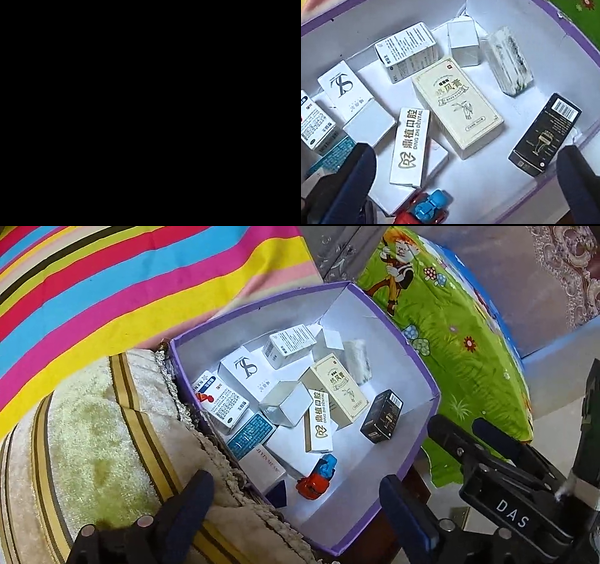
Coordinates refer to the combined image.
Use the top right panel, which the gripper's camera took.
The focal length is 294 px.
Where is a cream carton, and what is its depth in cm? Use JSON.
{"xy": [457, 106], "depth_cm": 28.3}
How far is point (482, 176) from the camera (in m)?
0.296
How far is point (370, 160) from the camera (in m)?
0.107
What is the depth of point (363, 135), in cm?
25.4
